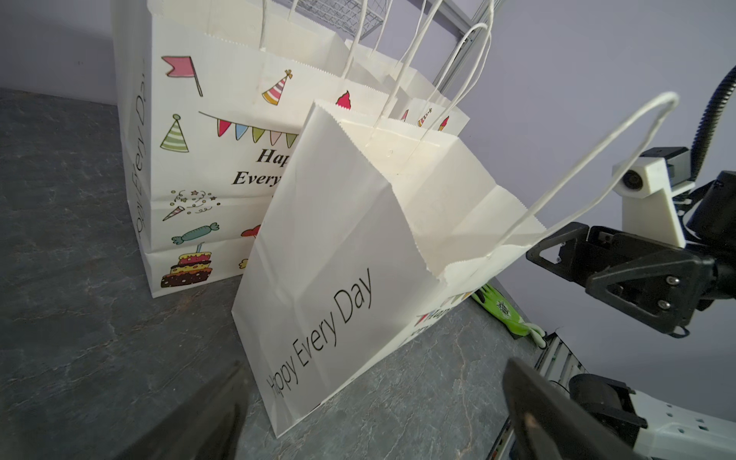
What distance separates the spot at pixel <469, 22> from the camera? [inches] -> 27.7 inches
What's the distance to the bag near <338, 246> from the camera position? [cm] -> 16.7 centimeters
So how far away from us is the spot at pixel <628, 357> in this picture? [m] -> 0.598 meters
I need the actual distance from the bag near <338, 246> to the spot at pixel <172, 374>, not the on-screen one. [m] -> 0.232 meters
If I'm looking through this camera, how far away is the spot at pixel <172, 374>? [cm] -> 25.4 centimeters
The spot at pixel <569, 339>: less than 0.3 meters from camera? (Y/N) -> N
